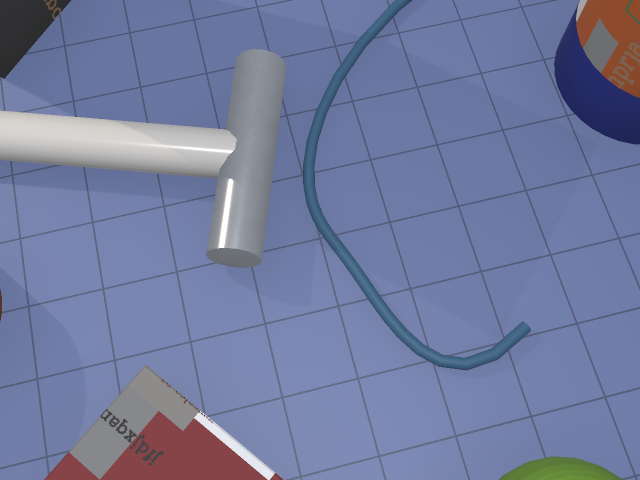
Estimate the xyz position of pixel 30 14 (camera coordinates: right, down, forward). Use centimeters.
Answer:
(-15.5, -12.1, 42.2)

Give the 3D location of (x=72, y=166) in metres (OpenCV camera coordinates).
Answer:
(-0.129, -0.038, 0.410)

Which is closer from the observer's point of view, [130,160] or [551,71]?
[130,160]

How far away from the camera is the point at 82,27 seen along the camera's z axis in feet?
1.450

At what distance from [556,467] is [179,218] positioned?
213mm

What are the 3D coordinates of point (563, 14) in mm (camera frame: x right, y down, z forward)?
(138, -128, 447)

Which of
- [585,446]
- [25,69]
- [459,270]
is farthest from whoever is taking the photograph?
[25,69]

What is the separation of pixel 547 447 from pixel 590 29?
0.198m

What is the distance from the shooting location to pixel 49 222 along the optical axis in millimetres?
399

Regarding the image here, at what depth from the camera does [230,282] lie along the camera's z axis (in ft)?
1.271

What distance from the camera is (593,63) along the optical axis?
0.386 metres

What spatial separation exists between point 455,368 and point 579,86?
16.0 cm

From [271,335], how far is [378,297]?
2.14 inches

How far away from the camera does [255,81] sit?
1.308ft

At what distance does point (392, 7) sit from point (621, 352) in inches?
8.67

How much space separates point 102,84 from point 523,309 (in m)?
0.251

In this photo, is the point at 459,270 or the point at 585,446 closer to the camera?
the point at 585,446

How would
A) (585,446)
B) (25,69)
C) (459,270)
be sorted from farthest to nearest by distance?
(25,69)
(459,270)
(585,446)

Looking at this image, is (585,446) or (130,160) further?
(130,160)

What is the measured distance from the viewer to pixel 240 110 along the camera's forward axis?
39.4 centimetres

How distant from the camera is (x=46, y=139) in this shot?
0.389 metres

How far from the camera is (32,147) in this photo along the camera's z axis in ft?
1.281

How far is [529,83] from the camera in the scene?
43.0cm
